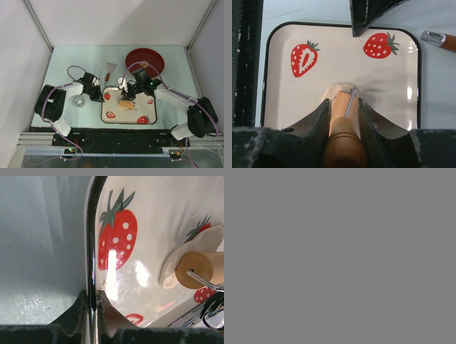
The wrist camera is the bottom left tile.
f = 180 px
Input: How far forward, along the gripper's axis, is the dough at (207, 239) from the tips of the jaws in mm? Format: JSON
Output: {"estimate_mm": 82}
Input: lateral delta fingertips to the dough at (207, 239)
In mm, please. Format: JSON Positive means right.
Output: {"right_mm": 135}
